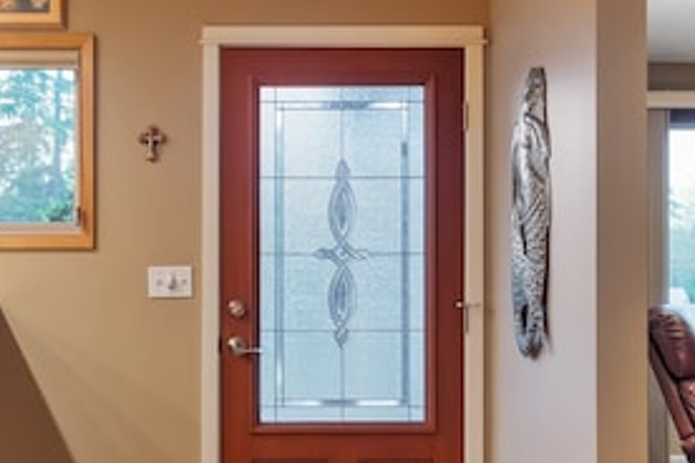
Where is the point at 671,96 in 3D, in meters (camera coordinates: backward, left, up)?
(-5.12, -1.92, 0.80)

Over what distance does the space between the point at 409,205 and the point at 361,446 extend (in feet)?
3.14

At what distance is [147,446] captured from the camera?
3165 mm

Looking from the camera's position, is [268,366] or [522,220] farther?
[268,366]

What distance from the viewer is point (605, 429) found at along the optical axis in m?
2.08

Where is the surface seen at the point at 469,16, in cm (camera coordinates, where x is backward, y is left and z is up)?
(-328, -47, 83)

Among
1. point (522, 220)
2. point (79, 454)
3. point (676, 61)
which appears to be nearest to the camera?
point (522, 220)

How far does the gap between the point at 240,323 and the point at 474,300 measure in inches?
35.6

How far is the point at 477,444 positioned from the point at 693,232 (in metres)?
2.77

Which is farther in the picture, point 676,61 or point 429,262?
point 676,61

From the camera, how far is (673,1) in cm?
408

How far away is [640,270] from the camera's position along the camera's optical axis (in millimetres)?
2092

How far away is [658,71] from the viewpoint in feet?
17.1

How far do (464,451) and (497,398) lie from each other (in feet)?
0.86

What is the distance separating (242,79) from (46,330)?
4.05 ft

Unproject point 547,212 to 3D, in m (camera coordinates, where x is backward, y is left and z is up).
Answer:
(-2.45, -0.58, 0.05)

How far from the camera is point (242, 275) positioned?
10.6ft

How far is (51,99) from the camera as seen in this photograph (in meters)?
3.26

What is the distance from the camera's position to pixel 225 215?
127 inches

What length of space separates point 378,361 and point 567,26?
1.49 meters

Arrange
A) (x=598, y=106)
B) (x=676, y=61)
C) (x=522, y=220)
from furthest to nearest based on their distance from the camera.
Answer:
(x=676, y=61) → (x=522, y=220) → (x=598, y=106)

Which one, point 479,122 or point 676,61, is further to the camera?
point 676,61

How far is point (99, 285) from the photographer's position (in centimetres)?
318
